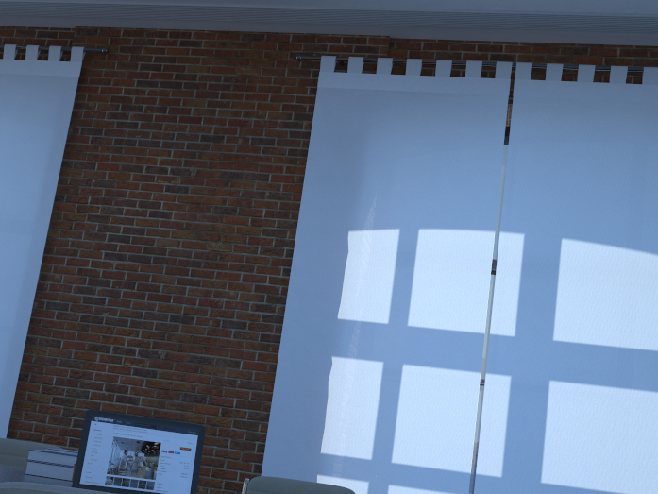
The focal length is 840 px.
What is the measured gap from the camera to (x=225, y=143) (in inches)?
237

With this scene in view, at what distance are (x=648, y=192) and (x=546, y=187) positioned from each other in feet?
2.05

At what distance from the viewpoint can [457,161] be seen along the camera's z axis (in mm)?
5587

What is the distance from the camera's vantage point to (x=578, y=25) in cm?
552

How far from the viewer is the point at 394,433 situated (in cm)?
518

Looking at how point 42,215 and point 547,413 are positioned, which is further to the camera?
point 42,215

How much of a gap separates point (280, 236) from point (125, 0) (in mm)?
2020

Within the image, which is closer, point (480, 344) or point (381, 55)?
point (480, 344)

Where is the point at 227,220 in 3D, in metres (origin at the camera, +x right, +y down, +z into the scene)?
(-0.71, -0.18, 5.86)

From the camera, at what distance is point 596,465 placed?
491 cm

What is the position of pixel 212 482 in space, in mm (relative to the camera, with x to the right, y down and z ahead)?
(-759, 1535, 5379)

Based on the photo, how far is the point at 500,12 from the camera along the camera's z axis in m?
5.51

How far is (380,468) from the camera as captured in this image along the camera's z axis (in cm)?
514

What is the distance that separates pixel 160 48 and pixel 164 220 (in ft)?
4.40

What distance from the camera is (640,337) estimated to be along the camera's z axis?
5066mm

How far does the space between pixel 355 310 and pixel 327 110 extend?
1431 millimetres

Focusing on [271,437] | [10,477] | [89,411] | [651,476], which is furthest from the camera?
[271,437]

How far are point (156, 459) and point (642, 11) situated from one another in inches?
166

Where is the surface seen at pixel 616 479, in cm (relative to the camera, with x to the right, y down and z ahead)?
(171, 137, 487)

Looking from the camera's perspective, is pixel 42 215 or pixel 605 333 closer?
pixel 605 333

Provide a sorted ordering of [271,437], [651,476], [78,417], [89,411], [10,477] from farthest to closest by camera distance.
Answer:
[78,417]
[271,437]
[651,476]
[10,477]
[89,411]

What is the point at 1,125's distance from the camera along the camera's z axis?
20.7 ft

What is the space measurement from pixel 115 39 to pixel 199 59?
2.32 ft
